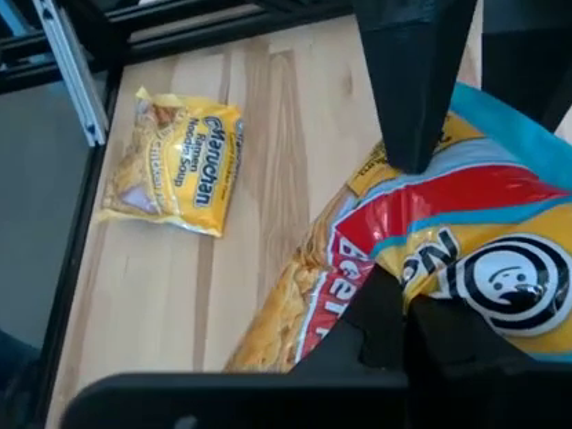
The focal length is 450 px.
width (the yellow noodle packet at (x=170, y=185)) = 104 mm
